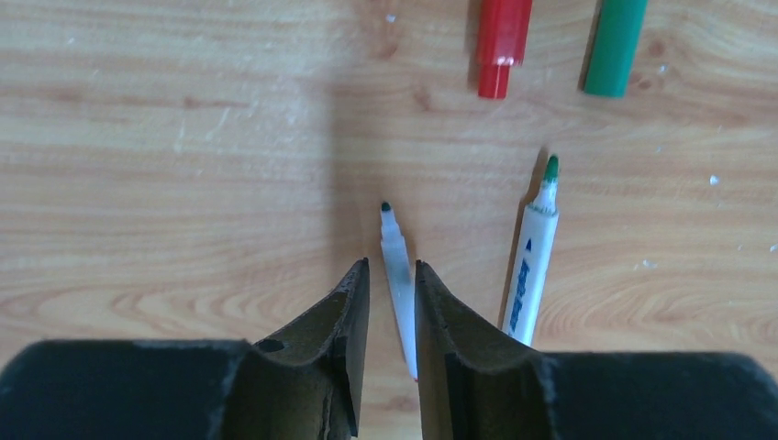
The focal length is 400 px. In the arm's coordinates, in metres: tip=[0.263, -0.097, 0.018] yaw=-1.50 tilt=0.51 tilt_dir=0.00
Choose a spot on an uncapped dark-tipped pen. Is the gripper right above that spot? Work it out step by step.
Uncapped dark-tipped pen: pixel (397, 275)
Where the gripper would land: (391, 263)
Error right in the image ~ 0.003 m
Error up in the image ~ -0.005 m
Image right, in the arm's axes = (cos(yaw), sin(yaw)) = (cos(-1.50), sin(-1.50)) = (0.071, -0.997)
Image up, in the arm's axes = (-sin(yaw), cos(yaw)) = (0.997, 0.071)
Move = error right * image right + error up * image up = 0.003 * (0.071, -0.997) + (-0.005) * (0.997, 0.071) = (-0.005, -0.003) m
Goal = tip + move = (0.263, -0.097) + (-0.005, -0.003) = (0.258, -0.100) m
Length of the move = sqrt((-0.005)**2 + (-0.003)**2) = 0.006 m
Lined up (within 0.02 m)? 0.006 < 0.02, so yes
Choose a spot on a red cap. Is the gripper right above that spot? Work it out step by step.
Red cap: pixel (501, 41)
Where the gripper would land: (391, 263)
Error right in the image ~ 0.030 m
Error up in the image ~ 0.079 m
Image right, in the arm's axes = (cos(yaw), sin(yaw)) = (cos(-1.50), sin(-1.50)) = (0.071, -0.997)
Image up, in the arm's axes = (-sin(yaw), cos(yaw)) = (0.997, 0.071)
Move = error right * image right + error up * image up = 0.030 * (0.071, -0.997) + 0.079 * (0.997, 0.071) = (0.081, -0.024) m
Goal = tip + move = (0.263, -0.097) + (0.081, -0.024) = (0.344, -0.121) m
Length of the move = sqrt(0.081**2 + (-0.024)**2) = 0.084 m
Lined up (within 0.02 m)? 0.084 >= 0.02, so no
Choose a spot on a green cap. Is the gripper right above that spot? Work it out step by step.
Green cap: pixel (616, 47)
Where the gripper would land: (391, 263)
Error right in the image ~ 0.068 m
Error up in the image ~ 0.078 m
Image right, in the arm's axes = (cos(yaw), sin(yaw)) = (cos(-1.50), sin(-1.50)) = (0.071, -0.997)
Image up, in the arm's axes = (-sin(yaw), cos(yaw)) = (0.997, 0.071)
Move = error right * image right + error up * image up = 0.068 * (0.071, -0.997) + 0.078 * (0.997, 0.071) = (0.083, -0.062) m
Goal = tip + move = (0.263, -0.097) + (0.083, -0.062) = (0.346, -0.159) m
Length of the move = sqrt(0.083**2 + (-0.062)**2) = 0.104 m
Lined up (within 0.02 m)? 0.104 >= 0.02, so no
